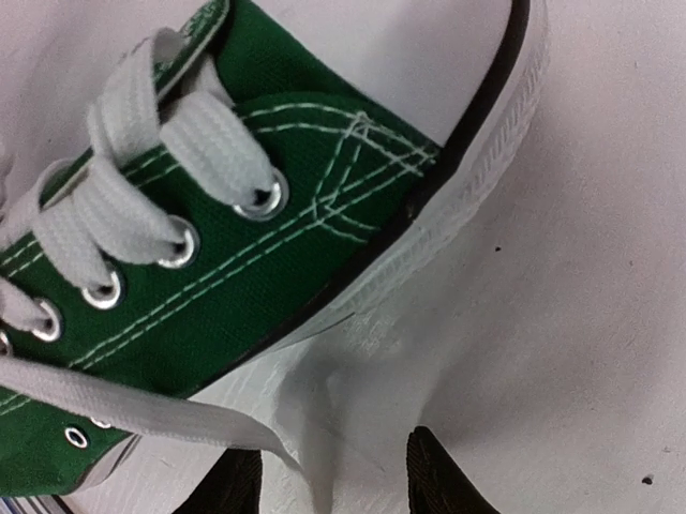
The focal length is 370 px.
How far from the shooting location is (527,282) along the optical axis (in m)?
0.087

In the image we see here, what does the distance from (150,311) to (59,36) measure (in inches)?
7.78

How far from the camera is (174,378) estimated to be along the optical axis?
0.066m

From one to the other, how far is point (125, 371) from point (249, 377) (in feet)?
0.168

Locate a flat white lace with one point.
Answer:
[129, 412]

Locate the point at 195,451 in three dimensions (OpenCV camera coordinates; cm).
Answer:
(-5.0, 7.0, 11.5)

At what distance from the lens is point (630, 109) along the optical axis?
0.077m

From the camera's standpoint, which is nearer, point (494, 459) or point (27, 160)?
point (494, 459)

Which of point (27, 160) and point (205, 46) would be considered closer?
point (205, 46)

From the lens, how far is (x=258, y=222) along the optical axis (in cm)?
5.9

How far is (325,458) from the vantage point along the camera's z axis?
102mm

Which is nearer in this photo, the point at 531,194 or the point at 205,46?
the point at 205,46

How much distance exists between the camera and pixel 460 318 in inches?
3.63

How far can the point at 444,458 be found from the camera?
0.074 meters

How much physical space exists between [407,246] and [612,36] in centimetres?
9.7

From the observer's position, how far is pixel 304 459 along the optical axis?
0.104 meters

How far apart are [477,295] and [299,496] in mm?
86

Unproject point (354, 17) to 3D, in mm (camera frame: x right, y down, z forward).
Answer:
(6, -74, 98)
